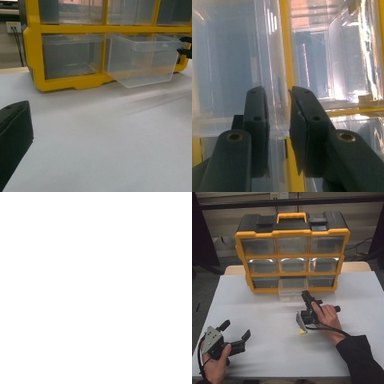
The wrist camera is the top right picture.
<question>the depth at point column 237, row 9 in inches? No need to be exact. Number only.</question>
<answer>7</answer>
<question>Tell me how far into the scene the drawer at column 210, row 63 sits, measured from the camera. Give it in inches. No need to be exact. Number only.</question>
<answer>7</answer>
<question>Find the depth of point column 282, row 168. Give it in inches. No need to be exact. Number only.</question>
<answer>8</answer>
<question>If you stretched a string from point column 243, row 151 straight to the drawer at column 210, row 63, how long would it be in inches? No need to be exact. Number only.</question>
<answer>5</answer>
